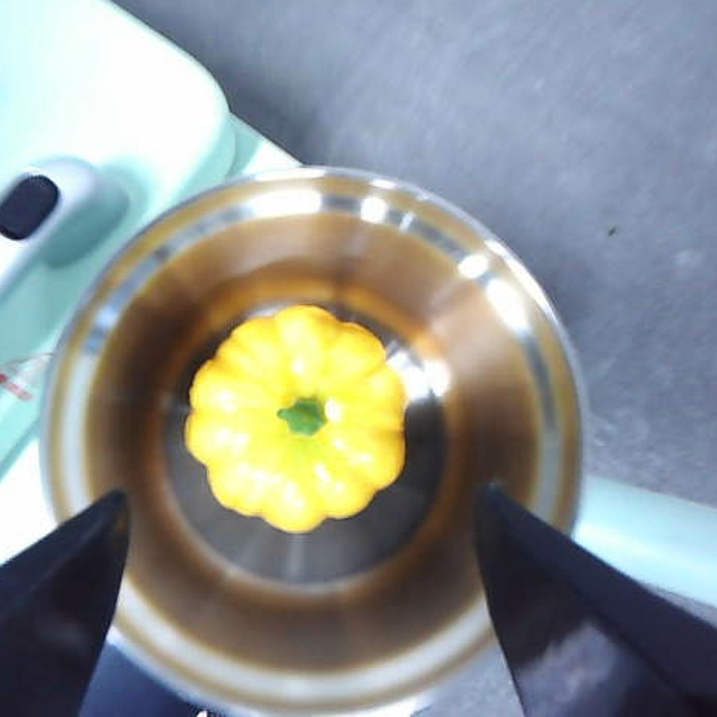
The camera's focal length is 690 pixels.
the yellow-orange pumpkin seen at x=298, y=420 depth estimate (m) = 0.230
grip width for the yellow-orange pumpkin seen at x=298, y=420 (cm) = 7.1
